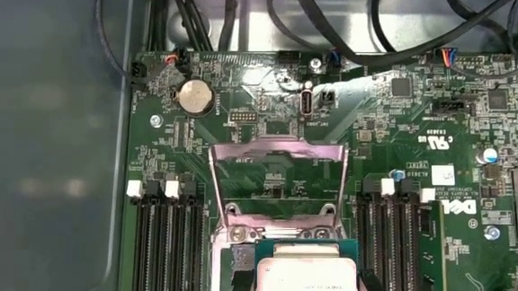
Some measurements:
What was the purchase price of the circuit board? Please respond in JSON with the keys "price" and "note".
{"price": null, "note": "The price cannot be determined from the photo."}
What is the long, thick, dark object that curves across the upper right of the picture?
A black cable
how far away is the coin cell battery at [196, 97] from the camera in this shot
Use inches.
about 8.2 inches
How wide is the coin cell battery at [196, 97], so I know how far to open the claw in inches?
about 0.9 inches
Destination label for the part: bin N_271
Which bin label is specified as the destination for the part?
Bin N_271
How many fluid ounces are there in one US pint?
16 fluid ounces
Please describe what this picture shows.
The picture shows a green computer motherboard viewed from above, with a metal socket frame near the centre, dark memory slots on both sides, a round battery and several cables along the top.
